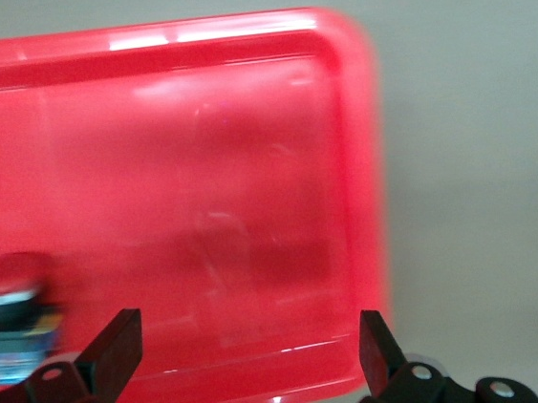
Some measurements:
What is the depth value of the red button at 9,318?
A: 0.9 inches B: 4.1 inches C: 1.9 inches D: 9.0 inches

D

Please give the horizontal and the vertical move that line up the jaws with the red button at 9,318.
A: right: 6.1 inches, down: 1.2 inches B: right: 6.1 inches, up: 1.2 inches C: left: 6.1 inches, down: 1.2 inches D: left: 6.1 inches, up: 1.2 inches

C

